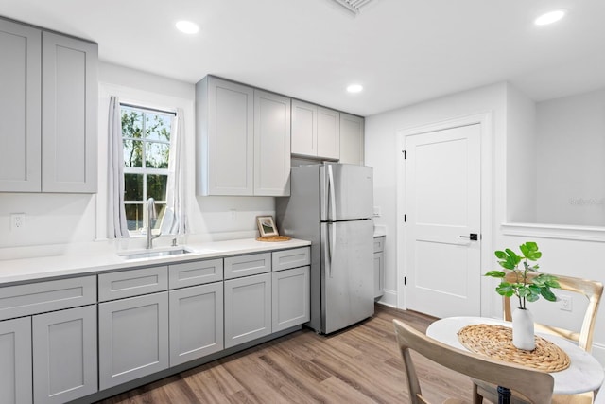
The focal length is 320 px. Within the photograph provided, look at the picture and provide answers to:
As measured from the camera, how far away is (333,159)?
13.3 ft

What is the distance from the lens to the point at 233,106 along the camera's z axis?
304 centimetres

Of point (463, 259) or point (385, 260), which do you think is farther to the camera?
point (385, 260)

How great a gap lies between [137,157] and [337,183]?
1.89 meters

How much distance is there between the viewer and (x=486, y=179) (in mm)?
3135

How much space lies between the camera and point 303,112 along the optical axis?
12.0ft

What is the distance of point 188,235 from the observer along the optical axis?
3.06 metres

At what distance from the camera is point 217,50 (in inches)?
95.6

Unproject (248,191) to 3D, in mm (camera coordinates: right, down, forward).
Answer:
(-542, -104, 3162)

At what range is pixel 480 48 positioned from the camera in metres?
2.39

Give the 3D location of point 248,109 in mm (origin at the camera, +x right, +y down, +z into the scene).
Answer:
(-540, -920, 3146)

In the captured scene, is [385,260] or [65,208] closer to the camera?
[65,208]

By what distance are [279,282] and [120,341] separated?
133 cm

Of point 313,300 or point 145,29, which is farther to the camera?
point 313,300

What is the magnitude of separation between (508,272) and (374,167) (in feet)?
7.61

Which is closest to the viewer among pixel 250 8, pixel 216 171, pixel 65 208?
pixel 250 8

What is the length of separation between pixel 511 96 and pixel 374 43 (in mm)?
1727

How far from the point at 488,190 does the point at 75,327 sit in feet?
11.6

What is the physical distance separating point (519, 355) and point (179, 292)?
2.09m

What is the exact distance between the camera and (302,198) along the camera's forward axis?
3318 millimetres

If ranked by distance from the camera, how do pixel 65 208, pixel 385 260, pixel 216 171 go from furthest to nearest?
1. pixel 385 260
2. pixel 216 171
3. pixel 65 208

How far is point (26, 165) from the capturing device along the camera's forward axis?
6.79 ft

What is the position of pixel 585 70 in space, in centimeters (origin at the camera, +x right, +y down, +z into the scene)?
(249, -116, 279)
